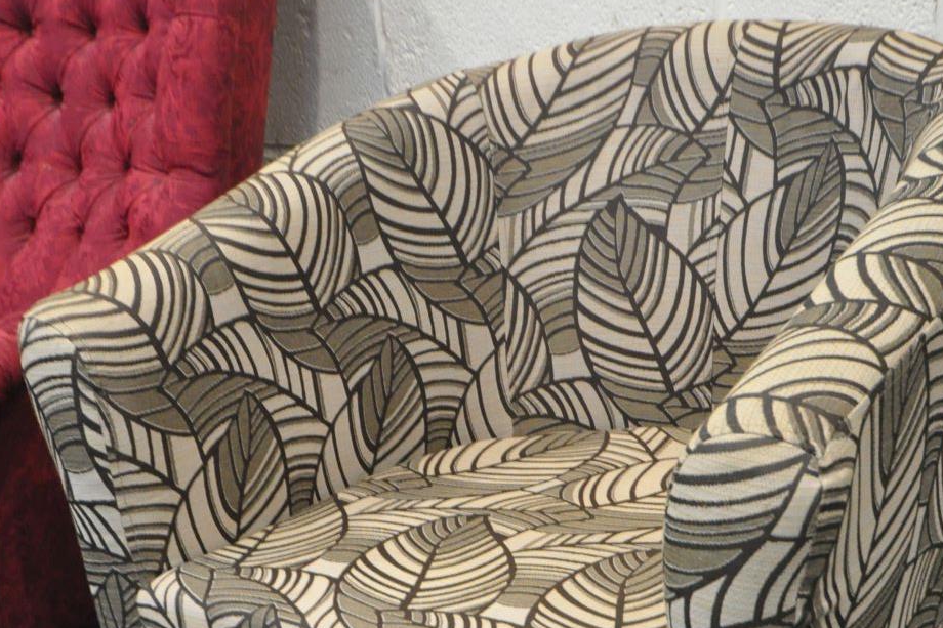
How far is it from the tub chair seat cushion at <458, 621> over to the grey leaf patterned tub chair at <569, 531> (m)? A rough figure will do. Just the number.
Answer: 0.2
